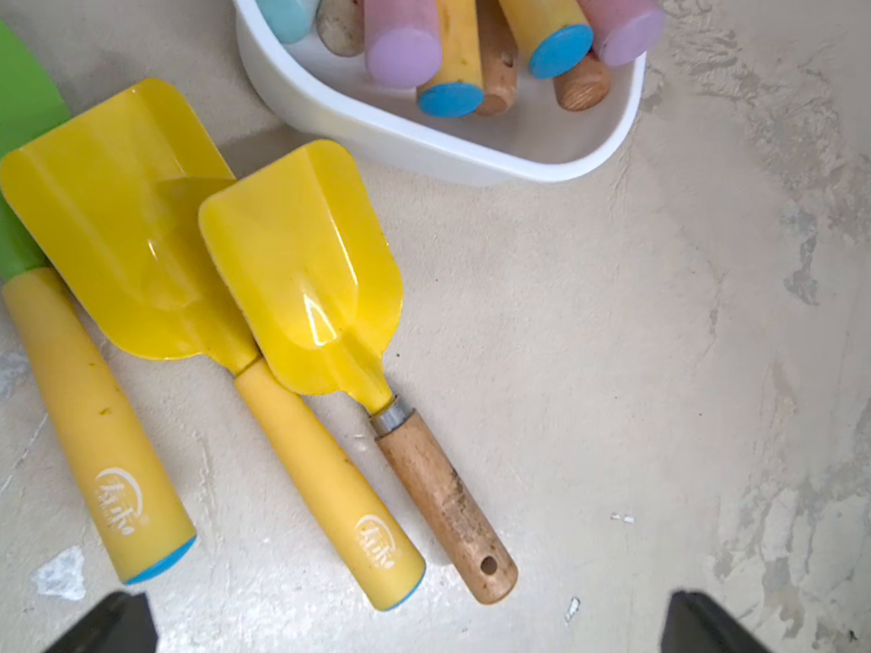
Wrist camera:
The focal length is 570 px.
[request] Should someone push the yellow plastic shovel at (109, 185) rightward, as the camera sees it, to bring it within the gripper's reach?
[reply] yes
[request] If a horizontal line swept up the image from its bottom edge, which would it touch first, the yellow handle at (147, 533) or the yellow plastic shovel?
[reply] the yellow handle
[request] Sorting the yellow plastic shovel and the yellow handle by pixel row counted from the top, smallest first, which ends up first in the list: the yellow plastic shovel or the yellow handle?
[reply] the yellow plastic shovel
